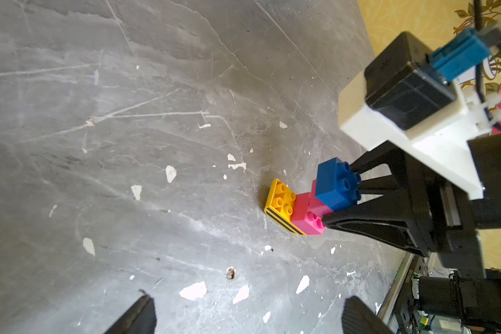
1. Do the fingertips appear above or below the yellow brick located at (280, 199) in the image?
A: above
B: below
B
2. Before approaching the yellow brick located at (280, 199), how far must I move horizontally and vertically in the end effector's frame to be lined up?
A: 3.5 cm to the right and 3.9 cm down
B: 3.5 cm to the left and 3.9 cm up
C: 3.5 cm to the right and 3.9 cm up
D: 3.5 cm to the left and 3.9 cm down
A
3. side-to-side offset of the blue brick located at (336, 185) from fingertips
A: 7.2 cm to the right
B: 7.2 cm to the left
A
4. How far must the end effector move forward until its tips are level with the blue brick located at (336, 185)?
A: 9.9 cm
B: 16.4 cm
A
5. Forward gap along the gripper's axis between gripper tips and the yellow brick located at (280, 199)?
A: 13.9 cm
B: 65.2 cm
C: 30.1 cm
A
